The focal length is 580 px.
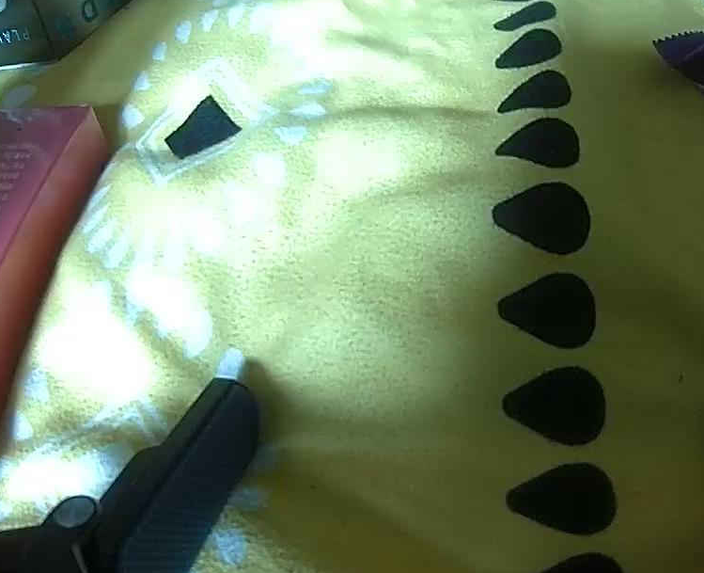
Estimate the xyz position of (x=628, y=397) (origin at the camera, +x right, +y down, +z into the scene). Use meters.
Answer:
(0.047, 0.020, 0.090)

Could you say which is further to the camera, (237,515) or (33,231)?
(33,231)

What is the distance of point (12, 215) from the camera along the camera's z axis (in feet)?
0.44

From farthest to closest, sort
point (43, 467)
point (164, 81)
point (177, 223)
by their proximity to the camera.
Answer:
point (164, 81) > point (177, 223) > point (43, 467)

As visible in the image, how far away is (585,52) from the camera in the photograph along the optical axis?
0.14 m

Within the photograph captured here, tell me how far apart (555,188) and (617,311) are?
0.03 metres

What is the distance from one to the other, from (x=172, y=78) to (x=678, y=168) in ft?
0.48

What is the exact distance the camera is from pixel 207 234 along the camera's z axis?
0.13 m

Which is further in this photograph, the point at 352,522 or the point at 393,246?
the point at 393,246

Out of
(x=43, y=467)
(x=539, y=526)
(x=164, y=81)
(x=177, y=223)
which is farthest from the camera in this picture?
(x=164, y=81)

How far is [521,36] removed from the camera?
5.77 inches

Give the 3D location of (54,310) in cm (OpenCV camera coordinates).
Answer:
(-7.6, 0.7, 13.1)

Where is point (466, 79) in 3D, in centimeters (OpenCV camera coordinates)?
(2.8, -5.3, 14.0)

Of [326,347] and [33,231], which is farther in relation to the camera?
[33,231]

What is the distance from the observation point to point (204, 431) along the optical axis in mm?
92

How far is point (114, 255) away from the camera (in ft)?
0.44

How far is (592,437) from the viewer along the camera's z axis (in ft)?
0.29

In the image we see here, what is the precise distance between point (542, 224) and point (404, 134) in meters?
0.04

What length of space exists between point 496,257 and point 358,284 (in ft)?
0.09

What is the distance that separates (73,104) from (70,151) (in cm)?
3.5

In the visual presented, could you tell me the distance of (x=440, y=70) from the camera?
0.14 metres

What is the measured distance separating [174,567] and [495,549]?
0.05 metres

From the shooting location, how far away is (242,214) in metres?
0.13
